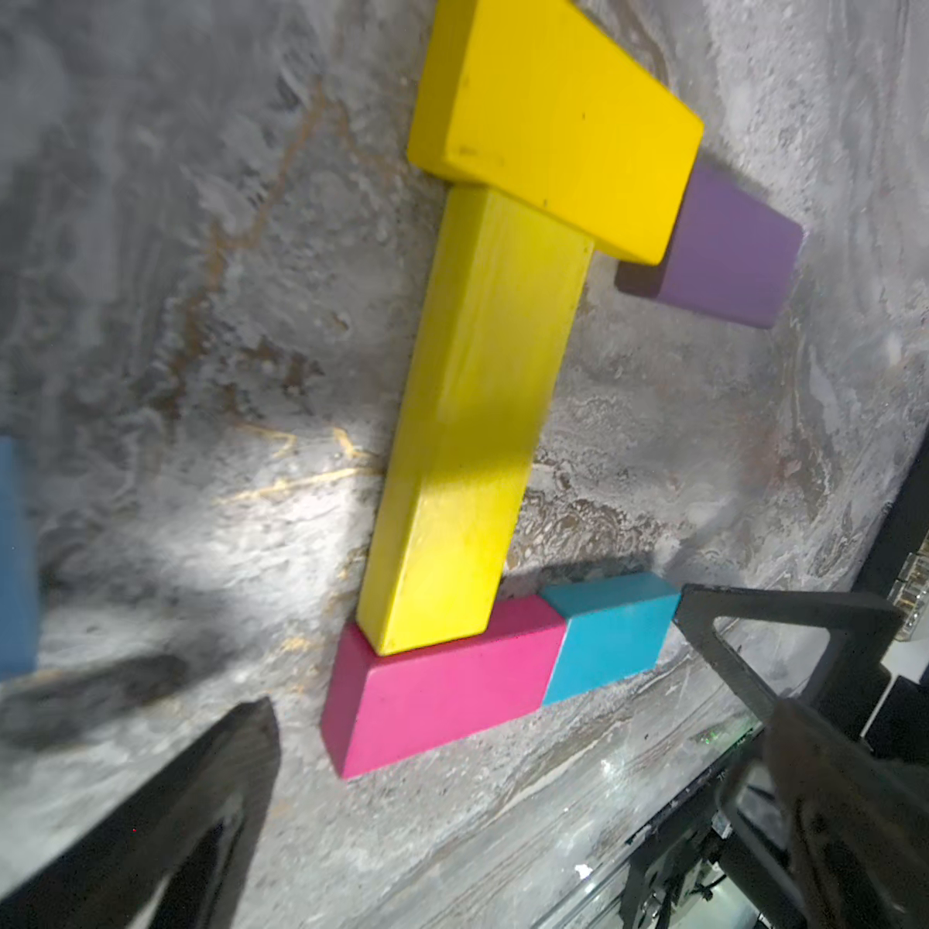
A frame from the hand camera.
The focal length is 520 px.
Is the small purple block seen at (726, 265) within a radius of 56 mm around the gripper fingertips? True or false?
False.
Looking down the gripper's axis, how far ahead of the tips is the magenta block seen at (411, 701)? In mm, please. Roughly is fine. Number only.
18
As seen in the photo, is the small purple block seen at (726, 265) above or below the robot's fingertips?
Above.
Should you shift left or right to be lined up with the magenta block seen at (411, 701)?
left
